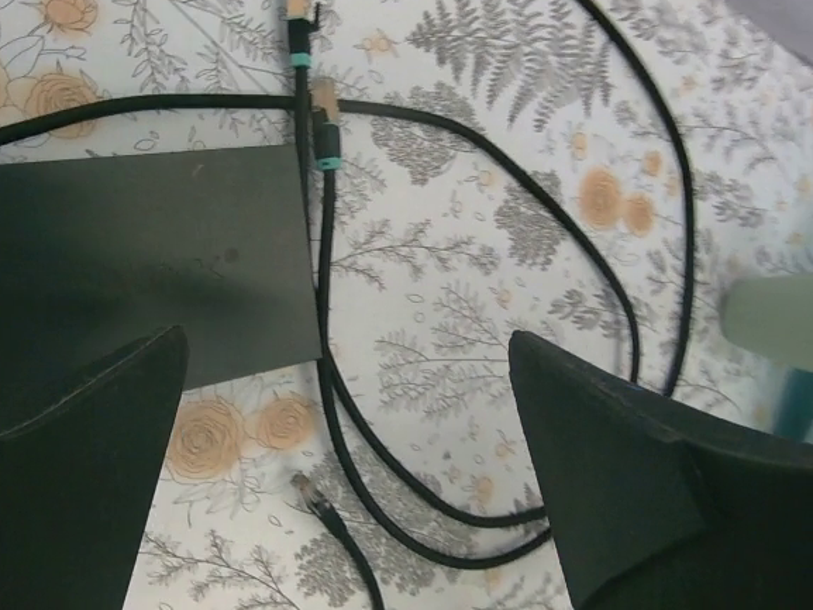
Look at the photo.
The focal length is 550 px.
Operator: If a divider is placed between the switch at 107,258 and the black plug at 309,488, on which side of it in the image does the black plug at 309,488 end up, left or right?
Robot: right
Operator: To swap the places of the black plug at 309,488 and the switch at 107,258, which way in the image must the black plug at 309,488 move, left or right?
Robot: left
